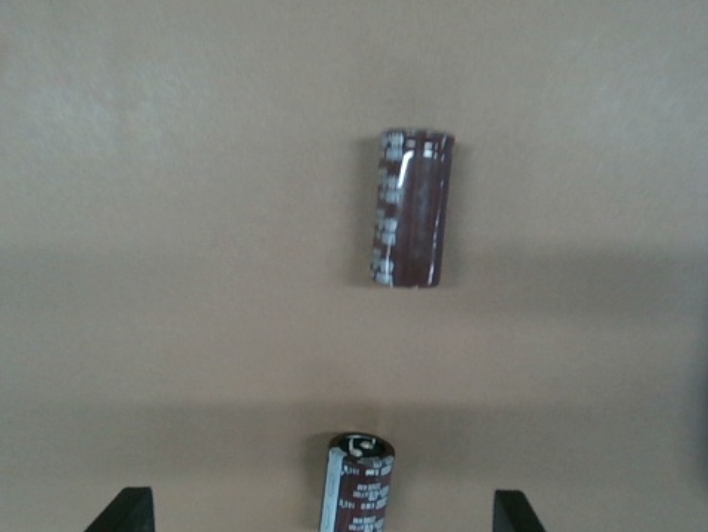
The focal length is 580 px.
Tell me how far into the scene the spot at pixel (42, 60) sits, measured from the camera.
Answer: Estimated at 247 millimeters.
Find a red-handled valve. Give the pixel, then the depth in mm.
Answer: I can't see the red-handled valve here.
